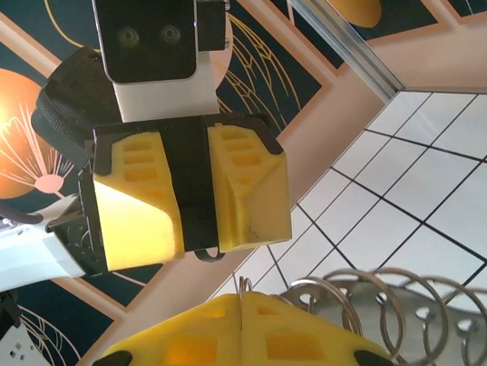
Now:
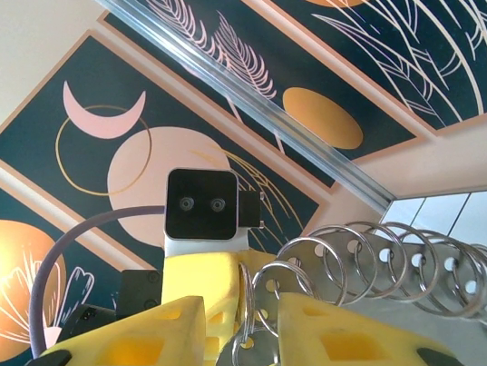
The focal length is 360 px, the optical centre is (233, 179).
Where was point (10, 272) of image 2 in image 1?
[8, 120]
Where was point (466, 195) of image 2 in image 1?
[473, 96]
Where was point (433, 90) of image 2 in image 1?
out of view
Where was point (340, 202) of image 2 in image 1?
[344, 85]
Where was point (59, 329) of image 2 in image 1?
[60, 178]
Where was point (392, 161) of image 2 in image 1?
[407, 47]
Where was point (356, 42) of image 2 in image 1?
out of view
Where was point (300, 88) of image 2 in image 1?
out of view
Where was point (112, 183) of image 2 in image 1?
hidden
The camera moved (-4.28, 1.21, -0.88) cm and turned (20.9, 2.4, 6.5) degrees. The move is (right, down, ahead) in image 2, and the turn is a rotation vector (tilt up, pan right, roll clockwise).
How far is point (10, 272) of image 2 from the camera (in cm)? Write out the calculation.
In image 1: (8, 120)
Lens distortion: small
Corrected for the turn = (8, 120) rotated by (-20.9, -2.4, -6.5) degrees = (-16, 281)
Shift in x = -16 - 10 = -26 px
Pixels from centre = -16 - 233 = -249 px
Depth = (focal length × move right - pixels from centre × move ahead) / shift = (360 × (-4.28) - (-249) × (-0.88)) / (-26) = (-1540.8 - 219.12) / (-26) = -1759.92 / (-26) = 67.7 cm
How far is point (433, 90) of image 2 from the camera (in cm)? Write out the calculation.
In image 1: out of view, so can't triangulate
Estimated depth ≈ 45.6 cm
